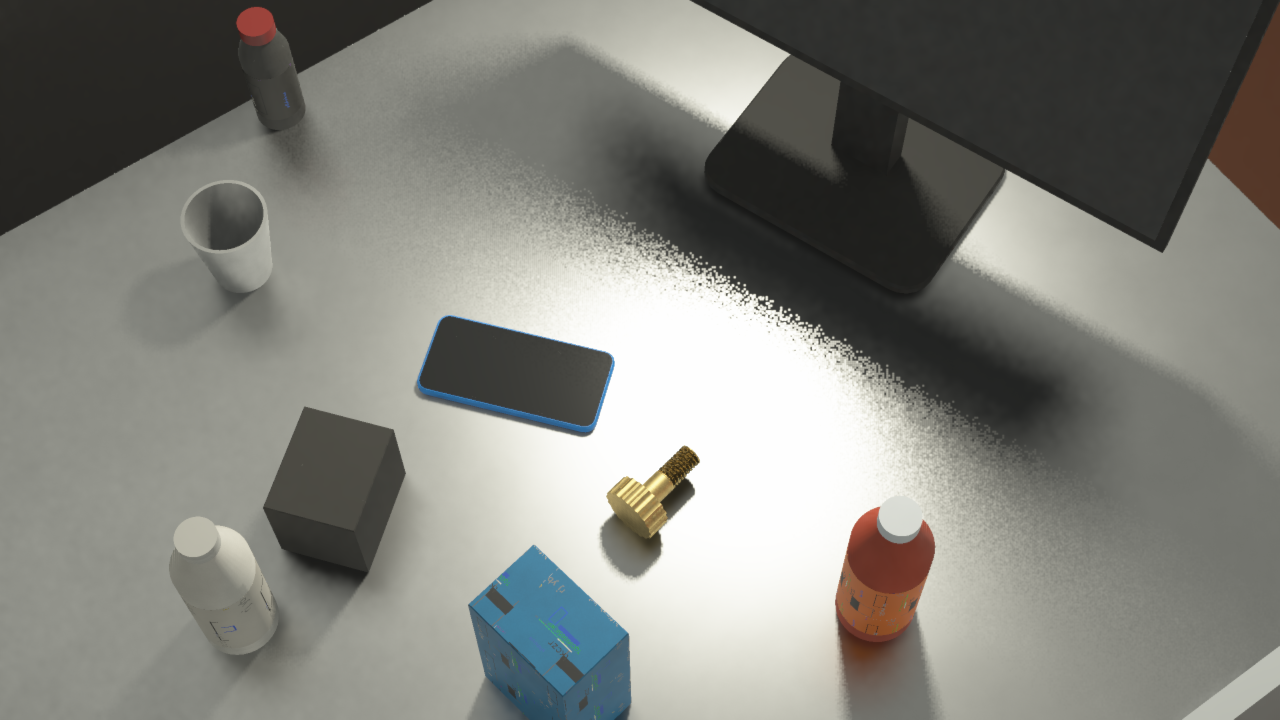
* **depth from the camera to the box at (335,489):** 4.6 feet
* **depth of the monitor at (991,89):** 4.7 feet
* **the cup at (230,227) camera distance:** 5.2 feet
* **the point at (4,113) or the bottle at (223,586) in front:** the bottle at (223,586)
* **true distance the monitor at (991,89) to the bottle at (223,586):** 2.2 feet
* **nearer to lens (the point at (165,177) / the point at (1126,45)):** the point at (1126,45)
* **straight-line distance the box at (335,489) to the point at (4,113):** 1.9 feet
